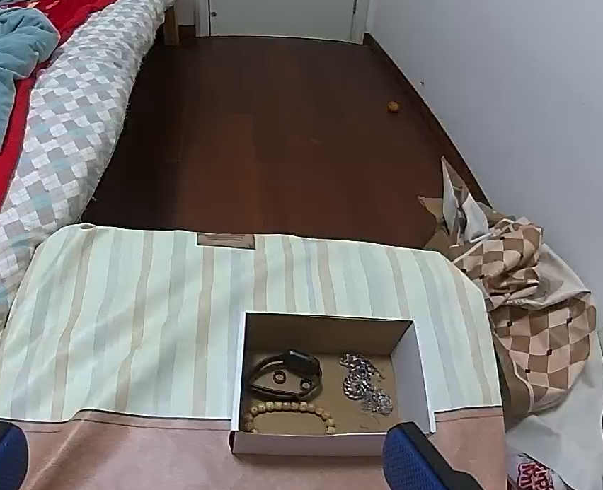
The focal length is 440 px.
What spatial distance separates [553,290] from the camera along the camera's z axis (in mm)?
835

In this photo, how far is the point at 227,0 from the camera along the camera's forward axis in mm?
2051

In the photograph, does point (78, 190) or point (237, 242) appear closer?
point (237, 242)

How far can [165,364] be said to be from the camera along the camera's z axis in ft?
1.372

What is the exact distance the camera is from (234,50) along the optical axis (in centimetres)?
206.2

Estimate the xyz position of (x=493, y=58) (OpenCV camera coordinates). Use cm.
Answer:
(64.7, -60.5, 122.1)

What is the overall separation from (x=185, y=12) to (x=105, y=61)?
145.0cm

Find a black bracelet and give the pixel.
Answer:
(285, 368)

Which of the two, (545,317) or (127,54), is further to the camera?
(127,54)

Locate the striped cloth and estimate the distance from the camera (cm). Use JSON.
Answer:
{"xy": [129, 314], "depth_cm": 45.3}

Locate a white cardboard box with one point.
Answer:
(250, 377)

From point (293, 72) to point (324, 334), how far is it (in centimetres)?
174.8

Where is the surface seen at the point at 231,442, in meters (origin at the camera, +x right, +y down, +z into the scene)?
(-0.057, 0.174, 0.351)

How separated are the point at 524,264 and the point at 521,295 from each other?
0.063m

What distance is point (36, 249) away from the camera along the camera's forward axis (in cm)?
50.4

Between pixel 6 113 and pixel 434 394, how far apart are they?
0.773 metres

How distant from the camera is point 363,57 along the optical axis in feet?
7.219

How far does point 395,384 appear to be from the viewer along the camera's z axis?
45.3 cm

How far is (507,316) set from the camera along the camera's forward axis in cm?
89.2

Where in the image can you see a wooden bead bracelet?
[292, 416]

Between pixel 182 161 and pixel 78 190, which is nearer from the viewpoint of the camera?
pixel 78 190
